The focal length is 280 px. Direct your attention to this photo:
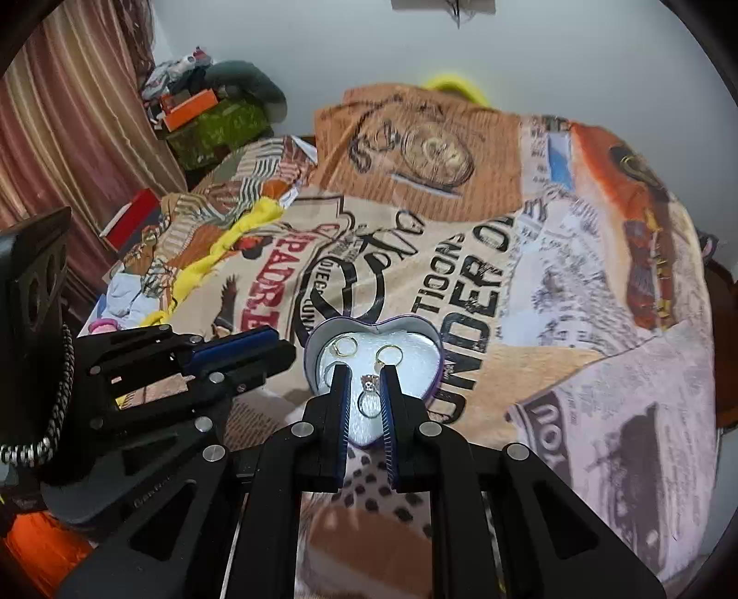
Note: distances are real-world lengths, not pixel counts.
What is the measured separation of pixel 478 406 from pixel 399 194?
32.7 centimetres

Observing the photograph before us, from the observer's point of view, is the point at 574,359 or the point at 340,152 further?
the point at 340,152

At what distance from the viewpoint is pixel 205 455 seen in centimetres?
6.2

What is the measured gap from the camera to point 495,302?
226 millimetres

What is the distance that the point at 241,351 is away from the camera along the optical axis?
0.446 feet

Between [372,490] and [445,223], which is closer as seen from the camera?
[372,490]

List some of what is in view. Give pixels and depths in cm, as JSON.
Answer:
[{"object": "stone", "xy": [370, 382], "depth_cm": 19.6}, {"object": "purple heart-shaped tin", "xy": [436, 364], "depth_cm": 18.5}, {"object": "printed bedspread", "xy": [530, 299], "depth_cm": 21.8}]

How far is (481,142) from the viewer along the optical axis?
44.1cm

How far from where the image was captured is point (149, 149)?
44.28 inches

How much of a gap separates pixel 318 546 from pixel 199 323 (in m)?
0.26

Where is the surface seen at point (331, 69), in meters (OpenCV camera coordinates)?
(-0.134, -1.133, 1.019)

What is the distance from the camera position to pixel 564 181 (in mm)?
379

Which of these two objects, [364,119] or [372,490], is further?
[364,119]

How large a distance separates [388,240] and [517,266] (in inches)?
6.06

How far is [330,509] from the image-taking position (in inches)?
5.73

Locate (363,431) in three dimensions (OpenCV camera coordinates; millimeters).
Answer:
(3, 81, 171)

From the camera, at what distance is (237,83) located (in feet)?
3.30

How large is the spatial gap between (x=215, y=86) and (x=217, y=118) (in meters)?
0.18
